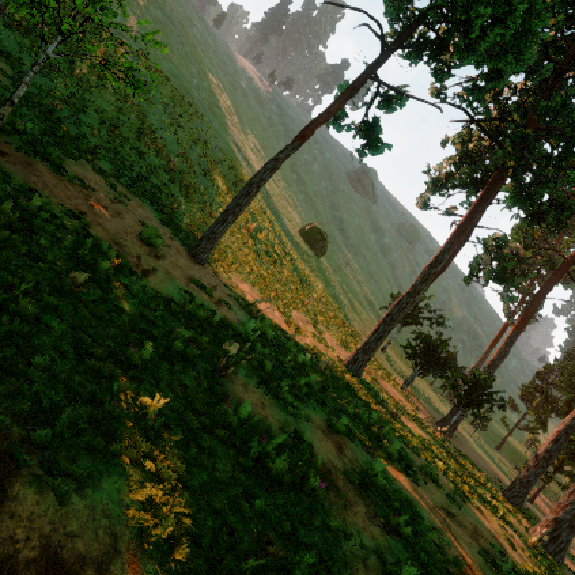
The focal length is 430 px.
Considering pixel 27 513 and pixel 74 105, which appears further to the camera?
pixel 74 105

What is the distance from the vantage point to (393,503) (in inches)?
351

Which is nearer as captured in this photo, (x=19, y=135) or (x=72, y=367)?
(x=72, y=367)

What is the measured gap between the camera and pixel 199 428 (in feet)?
20.8

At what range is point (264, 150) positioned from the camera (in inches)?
2780

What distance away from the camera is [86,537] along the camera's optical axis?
12.3ft

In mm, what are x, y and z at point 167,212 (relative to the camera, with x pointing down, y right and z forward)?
(-3361, -5339, 18738)

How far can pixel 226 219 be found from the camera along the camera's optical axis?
16.6m

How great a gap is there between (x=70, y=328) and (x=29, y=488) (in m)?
2.45

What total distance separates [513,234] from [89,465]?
3895 centimetres

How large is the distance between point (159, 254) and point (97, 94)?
14.8 m

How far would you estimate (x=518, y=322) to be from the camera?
33.4m

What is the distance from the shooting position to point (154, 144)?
24320 millimetres

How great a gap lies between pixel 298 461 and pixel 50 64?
20.7m

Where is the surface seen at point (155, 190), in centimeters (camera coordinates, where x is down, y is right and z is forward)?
(-455, -619, 1961)

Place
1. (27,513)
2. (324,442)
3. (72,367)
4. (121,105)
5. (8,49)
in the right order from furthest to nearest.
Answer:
(121,105)
(8,49)
(324,442)
(72,367)
(27,513)

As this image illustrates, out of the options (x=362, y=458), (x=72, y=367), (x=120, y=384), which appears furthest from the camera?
(x=362, y=458)

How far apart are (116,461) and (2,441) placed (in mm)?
1212

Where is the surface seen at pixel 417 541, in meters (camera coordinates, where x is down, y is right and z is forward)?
(4.48, 2.29, 8.37)

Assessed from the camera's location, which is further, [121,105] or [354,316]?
[354,316]

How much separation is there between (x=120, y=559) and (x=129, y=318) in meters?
3.96

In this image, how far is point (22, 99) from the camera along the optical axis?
1381 centimetres

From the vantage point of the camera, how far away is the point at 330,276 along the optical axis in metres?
51.0
